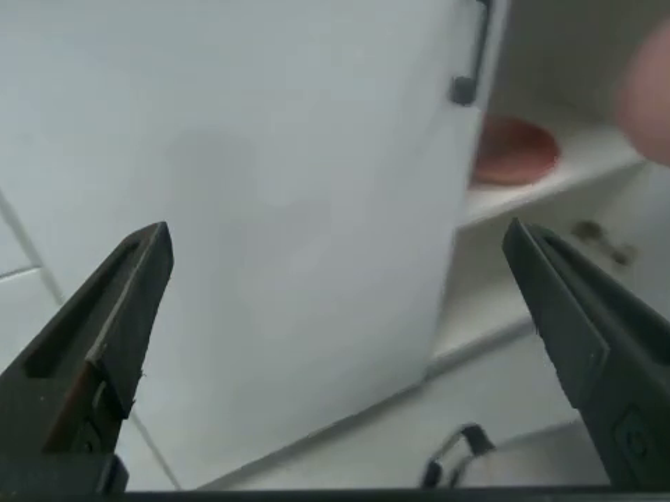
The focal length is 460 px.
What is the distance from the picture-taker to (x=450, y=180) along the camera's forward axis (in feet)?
1.57

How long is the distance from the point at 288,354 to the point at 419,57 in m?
0.34

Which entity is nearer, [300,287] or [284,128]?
[284,128]

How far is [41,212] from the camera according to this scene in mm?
285

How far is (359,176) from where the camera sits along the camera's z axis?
16.10 inches

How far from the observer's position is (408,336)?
64.8 centimetres

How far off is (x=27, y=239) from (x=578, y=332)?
0.32m

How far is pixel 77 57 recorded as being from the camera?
0.24 metres

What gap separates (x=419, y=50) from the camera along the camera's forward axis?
360 mm

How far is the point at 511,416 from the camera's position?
830mm

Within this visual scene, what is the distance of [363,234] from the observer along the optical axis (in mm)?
462

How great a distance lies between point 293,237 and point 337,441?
495mm

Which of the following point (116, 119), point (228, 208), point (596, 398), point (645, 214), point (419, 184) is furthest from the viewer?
point (645, 214)

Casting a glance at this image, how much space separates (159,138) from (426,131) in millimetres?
234

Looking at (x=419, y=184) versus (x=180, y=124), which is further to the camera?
(x=419, y=184)

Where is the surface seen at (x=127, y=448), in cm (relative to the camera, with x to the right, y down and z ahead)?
(-23.2, 22.0, 48.7)

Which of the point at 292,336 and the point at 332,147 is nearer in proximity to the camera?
the point at 332,147

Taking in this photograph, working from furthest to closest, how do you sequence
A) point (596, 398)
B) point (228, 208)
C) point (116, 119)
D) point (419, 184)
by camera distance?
point (419, 184) → point (228, 208) → point (116, 119) → point (596, 398)

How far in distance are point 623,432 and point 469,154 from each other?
41.2 centimetres

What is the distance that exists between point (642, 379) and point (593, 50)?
0.80 m

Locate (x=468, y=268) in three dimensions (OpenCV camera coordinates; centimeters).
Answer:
(25.1, 3.4, 89.4)

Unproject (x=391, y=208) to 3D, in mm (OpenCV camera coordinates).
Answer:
(54, -42, 458)

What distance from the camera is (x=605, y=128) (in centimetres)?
75.7
